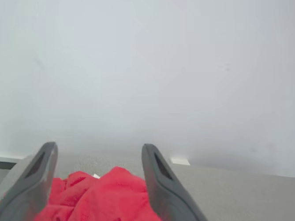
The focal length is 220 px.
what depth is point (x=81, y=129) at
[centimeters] I'd say 56.7 centimeters.
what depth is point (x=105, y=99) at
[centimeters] I'd say 52.8 centimeters.
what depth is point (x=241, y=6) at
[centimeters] I'd say 47.4 centimeters.
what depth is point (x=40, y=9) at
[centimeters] I'd say 39.2 centimeters.
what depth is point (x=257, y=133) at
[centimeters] I'd say 69.7 centimeters.
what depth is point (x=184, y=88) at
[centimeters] I'd say 55.0 centimeters.
